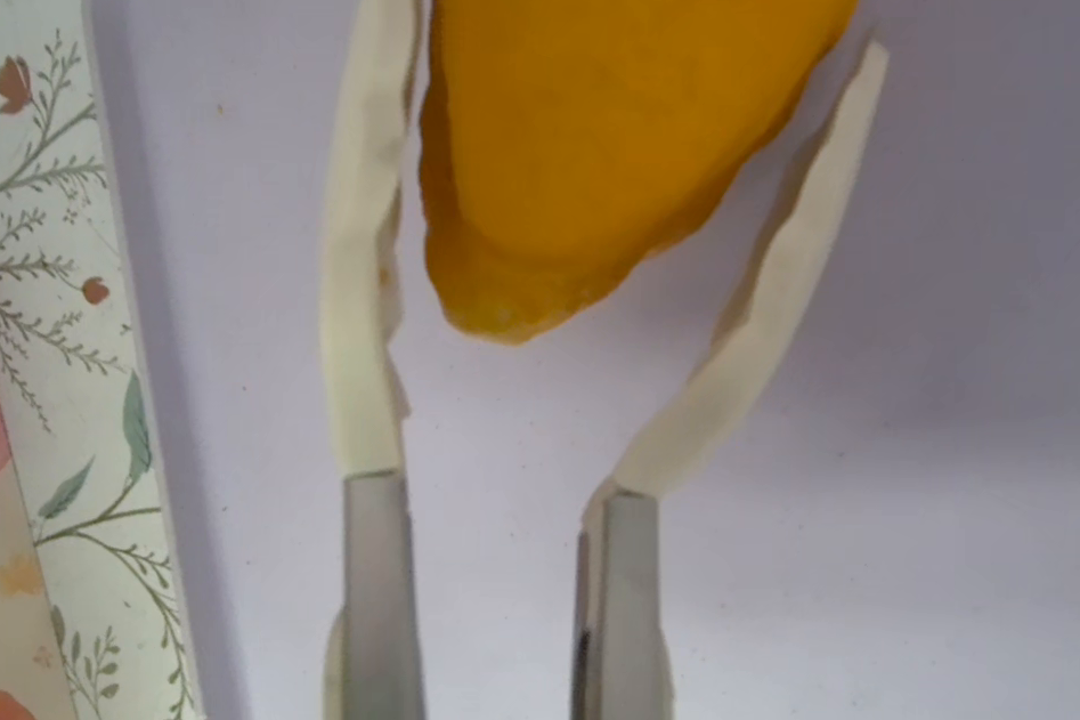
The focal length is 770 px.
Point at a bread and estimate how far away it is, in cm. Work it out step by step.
Pixel: (648, 48)
Edges: (431, 27), (817, 65)
Span in the image = √((817 − 431)² + (65 − 27)²) = 388 px
Physical span ≈ 5.9 cm
Depth = focal length × physical span / span in the image = 770 × 5.9 / 388 = 11.7 cm
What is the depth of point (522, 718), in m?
0.180
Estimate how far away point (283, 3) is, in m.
0.191
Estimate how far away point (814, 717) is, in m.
0.157
